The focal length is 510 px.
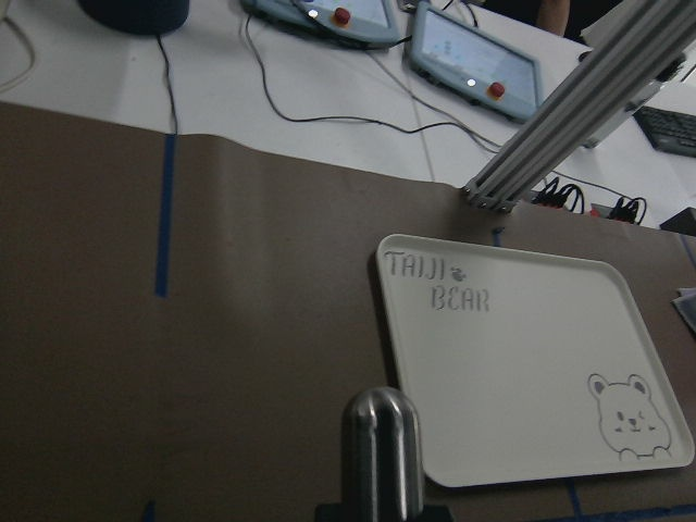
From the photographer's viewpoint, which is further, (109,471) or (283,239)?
(283,239)

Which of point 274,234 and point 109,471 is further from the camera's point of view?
point 274,234

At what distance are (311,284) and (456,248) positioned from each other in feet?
0.73

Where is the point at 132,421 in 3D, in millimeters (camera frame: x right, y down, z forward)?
(-171, 124, 399)

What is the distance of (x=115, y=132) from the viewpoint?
0.56 m

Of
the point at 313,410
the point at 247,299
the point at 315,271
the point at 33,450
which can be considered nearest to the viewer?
the point at 33,450

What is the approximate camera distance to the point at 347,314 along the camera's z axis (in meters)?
0.55

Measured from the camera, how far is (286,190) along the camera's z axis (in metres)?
0.60

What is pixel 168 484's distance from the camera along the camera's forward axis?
38.4cm

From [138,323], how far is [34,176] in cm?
18.5

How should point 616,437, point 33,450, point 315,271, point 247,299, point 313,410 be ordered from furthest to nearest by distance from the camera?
point 616,437 > point 315,271 > point 247,299 > point 313,410 > point 33,450

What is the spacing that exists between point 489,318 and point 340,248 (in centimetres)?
20.7

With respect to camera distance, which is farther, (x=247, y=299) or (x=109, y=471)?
(x=247, y=299)

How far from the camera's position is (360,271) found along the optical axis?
1.918ft

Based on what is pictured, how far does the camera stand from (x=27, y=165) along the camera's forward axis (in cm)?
48.7

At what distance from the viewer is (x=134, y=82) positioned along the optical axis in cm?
72.4

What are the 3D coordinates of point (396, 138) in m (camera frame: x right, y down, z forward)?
(0.085, -0.224, 0.903)

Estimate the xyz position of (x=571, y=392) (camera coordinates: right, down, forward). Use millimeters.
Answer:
(274, 157, 621)

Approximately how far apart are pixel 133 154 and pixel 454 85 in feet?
2.29

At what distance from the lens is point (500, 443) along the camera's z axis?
0.53 metres

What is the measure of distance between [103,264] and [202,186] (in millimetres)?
143

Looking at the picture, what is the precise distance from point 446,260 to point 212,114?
1.363ft

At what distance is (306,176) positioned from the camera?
63.2 centimetres
